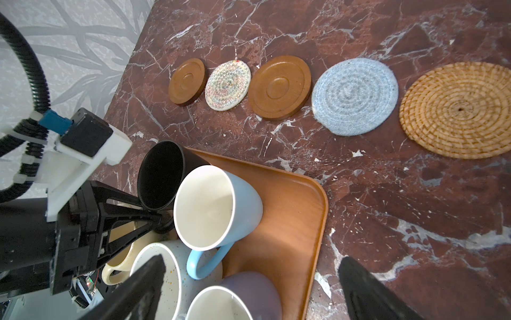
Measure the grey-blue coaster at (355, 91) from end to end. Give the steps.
True span ≈ 10.7 cm
Opposite edges: (342, 61), (367, 131)
Span in the image = √((367 - 342)² + (131 - 61)²) = 74 px
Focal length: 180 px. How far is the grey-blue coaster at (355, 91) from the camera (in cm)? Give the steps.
Distance from the camera = focal length × true span / span in the image = 180 × 10.7 / 74 = 26.0 cm
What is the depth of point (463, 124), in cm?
19.4
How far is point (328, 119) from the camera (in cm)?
25.6
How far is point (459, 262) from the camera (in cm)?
17.5
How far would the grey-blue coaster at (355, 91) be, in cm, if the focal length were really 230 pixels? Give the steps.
Distance from the camera = focal length × true span / span in the image = 230 × 10.7 / 74 = 33.3 cm
